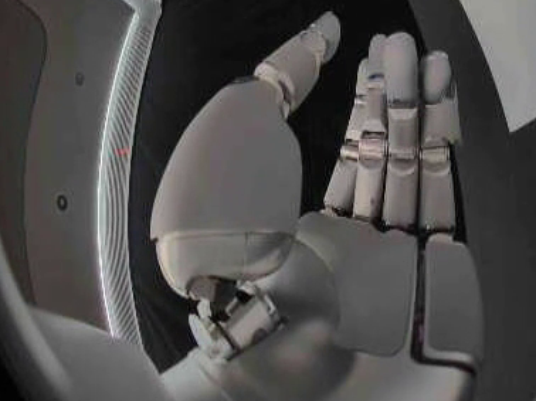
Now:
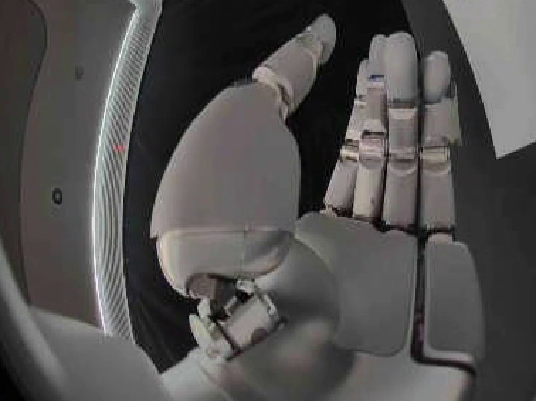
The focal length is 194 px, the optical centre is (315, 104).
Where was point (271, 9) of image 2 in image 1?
[270, 3]
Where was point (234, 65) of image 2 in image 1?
[234, 62]
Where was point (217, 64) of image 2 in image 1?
[217, 61]
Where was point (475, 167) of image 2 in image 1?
[486, 148]
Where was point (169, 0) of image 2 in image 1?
[168, 1]
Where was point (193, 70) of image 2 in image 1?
[194, 69]
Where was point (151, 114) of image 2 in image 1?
[153, 116]
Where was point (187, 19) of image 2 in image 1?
[187, 19]
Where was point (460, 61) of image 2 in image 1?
[465, 35]
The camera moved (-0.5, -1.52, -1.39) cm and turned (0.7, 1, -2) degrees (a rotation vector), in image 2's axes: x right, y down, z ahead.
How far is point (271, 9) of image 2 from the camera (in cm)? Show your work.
Match in image 1: (270, 3)
Lens distortion: too large to triangulate
Depth by eye: about 86.4 cm
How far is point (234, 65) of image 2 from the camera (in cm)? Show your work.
Match in image 1: (234, 62)
Lens distortion: too large to triangulate
Depth by eye: about 87.0 cm
